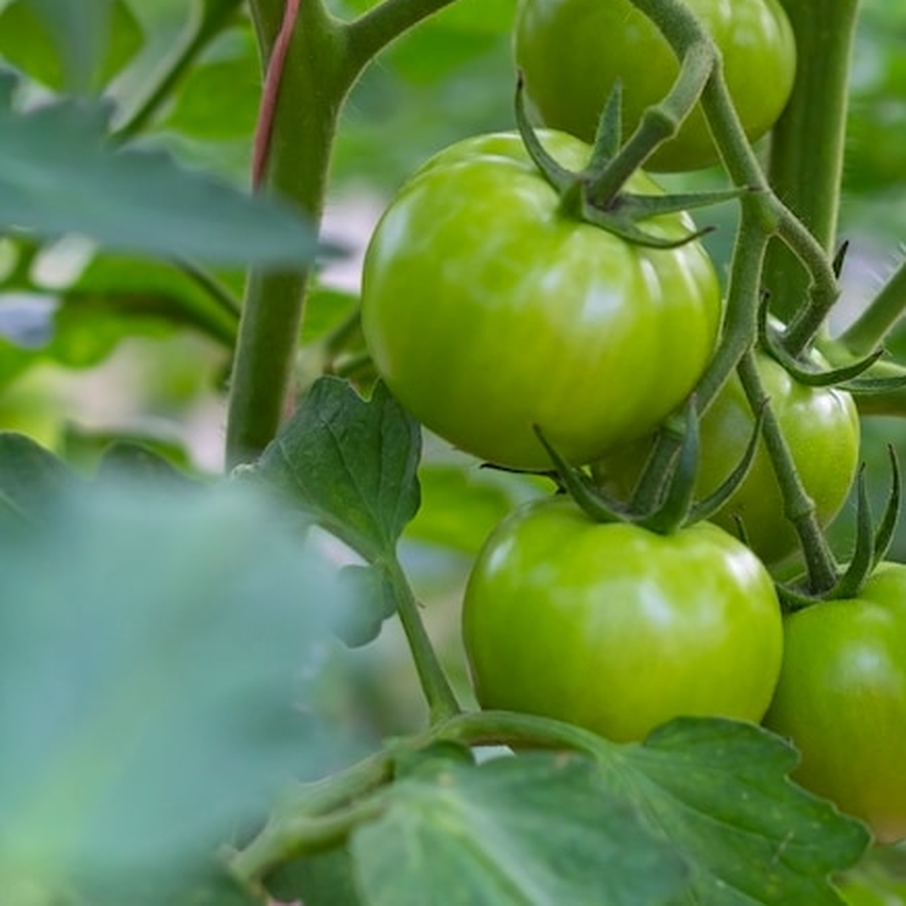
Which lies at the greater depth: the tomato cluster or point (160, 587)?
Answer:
the tomato cluster
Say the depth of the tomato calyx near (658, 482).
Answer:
57.1 cm
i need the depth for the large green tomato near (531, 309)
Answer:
54.7 cm
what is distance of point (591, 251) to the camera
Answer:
55.1 cm
